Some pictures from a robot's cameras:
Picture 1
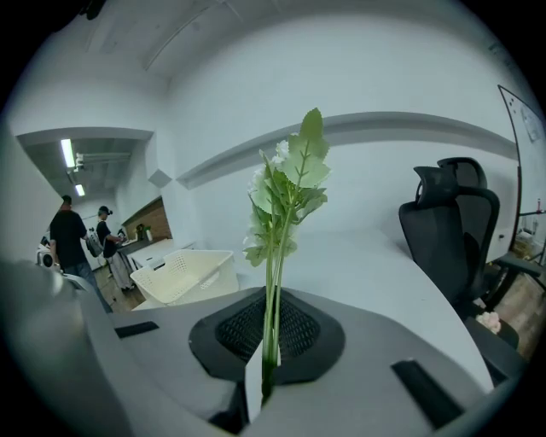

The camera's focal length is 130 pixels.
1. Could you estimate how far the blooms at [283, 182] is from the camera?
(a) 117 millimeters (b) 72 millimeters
a
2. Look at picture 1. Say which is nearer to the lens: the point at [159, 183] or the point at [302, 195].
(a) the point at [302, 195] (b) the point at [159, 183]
a
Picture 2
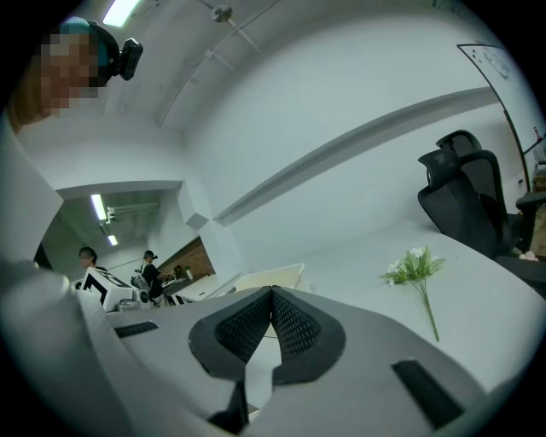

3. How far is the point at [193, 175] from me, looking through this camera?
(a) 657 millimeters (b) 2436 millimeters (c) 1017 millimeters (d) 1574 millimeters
d
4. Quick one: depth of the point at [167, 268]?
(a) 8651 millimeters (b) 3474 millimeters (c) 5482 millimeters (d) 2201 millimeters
b
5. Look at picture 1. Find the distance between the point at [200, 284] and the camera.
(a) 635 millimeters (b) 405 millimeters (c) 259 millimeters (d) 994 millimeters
c
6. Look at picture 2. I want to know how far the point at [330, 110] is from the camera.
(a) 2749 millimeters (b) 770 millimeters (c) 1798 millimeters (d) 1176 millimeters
b
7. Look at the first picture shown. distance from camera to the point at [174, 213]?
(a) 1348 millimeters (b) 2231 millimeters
a
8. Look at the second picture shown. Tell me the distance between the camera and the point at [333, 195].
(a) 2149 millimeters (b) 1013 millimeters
b
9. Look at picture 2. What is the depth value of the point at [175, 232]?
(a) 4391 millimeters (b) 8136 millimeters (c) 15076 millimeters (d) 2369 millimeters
d
